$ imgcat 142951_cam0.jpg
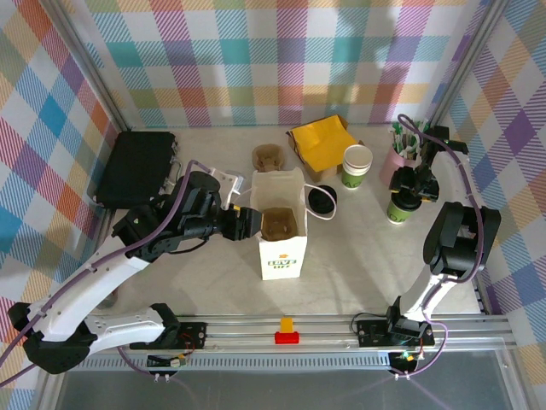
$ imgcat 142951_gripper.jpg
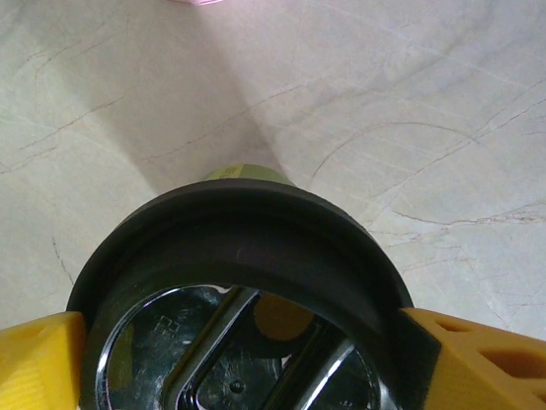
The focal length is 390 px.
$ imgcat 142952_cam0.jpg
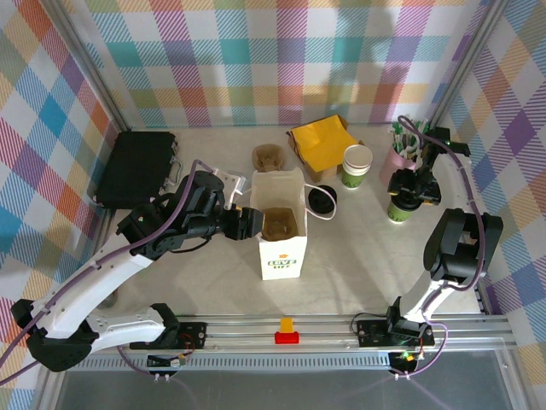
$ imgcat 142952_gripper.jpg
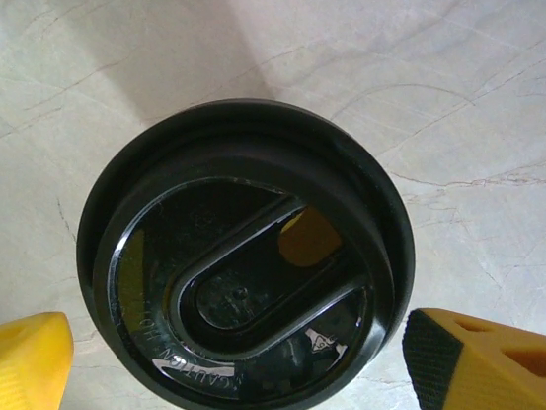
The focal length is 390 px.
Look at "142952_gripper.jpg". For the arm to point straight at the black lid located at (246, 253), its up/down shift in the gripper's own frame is 20 millimetres up.
